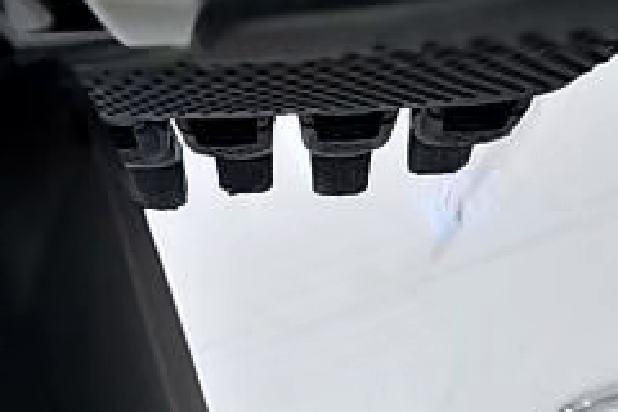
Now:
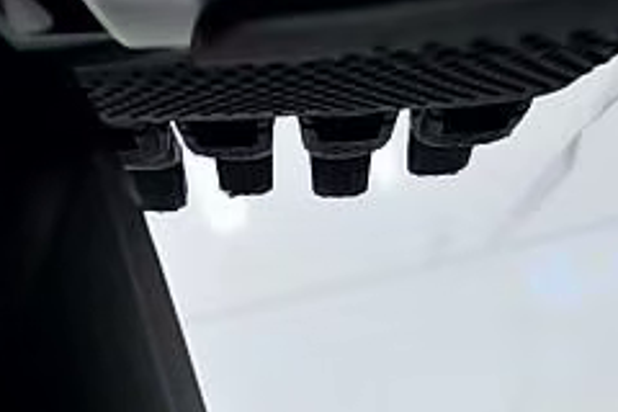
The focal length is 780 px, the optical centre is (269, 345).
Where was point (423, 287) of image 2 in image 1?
[376, 314]
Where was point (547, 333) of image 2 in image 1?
[467, 333]
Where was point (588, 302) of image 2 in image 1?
[491, 308]
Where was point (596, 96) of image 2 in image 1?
[473, 174]
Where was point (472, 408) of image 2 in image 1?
[424, 393]
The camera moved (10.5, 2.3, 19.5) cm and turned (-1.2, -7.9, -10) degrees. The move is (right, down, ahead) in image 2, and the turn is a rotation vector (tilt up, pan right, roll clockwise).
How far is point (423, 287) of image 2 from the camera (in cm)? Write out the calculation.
Match in image 1: (376, 314)
Lens distortion: small
With the camera's turn undone = (376, 314) rotated by (1.2, 7.9, 10) degrees = (493, 326)
Disparity in x = 493 − 423 = 70 px
Pixels from centre = 493 − 269 = 224 px
Depth = (focal length × move right − pixels from centre × move ahead) / disparity = (780 × 10.5 − 224 × 19.5) / 70 = (8190 − 4368) / 70 = 3822 / 70 = 54.6 cm
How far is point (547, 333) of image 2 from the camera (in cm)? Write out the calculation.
Match in image 1: (467, 333)
Lens distortion: small
With the camera's turn undone = (467, 333) rotated by (1.2, 7.9, 10) degrees = (586, 362)
Disparity in x = 586 − 547 = 39 px
Pixels from centre = 586 − 269 = 317 px
Depth = (focal length × move right − pixels from centre × move ahead) / disparity = (780 × 10.5 − 317 × 19.5) / 39 = (8190 − 6181.5) / 39 = 2008.5 / 39 = 51.5 cm
